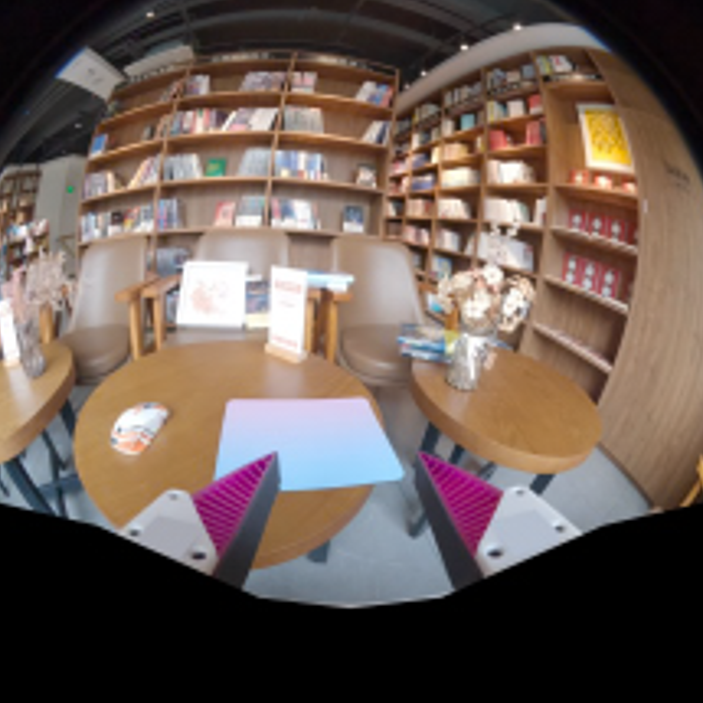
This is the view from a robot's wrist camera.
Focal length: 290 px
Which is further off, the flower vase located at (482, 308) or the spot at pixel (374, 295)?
the spot at pixel (374, 295)

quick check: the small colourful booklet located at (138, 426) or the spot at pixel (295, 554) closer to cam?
the spot at pixel (295, 554)

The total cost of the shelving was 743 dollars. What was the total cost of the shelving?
743 dollars

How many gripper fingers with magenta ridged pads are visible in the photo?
Two gripper fingers with magenta ridged pads are visible.

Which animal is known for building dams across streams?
The beaver is known for building dams across streams.

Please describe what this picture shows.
The picture shows a gripper in front of a round wooden table holding a computer mouse and a pink-and-blue mat, with chairs, dried flowers and tall bookshelves around it.

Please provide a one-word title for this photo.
Bookshop

